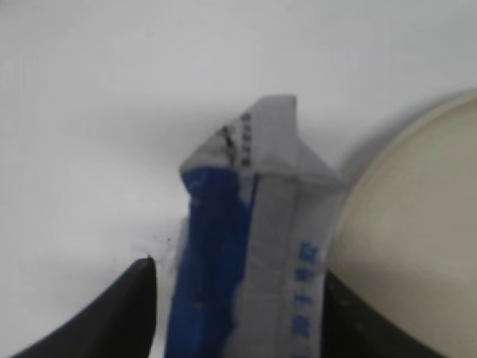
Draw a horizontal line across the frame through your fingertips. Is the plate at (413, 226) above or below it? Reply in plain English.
In the frame, the plate at (413, 226) is above the fingertips.
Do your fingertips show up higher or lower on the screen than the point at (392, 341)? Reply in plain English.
The fingertips are higher in the photo.
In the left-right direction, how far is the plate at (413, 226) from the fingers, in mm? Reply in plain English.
In the left-right direction, the plate at (413, 226) is displaced from the claw by 77 millimetres right.
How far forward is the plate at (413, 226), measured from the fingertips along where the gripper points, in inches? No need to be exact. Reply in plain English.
The fingertips would come level with the plate at (413, 226) after a forward move of 2 inches.
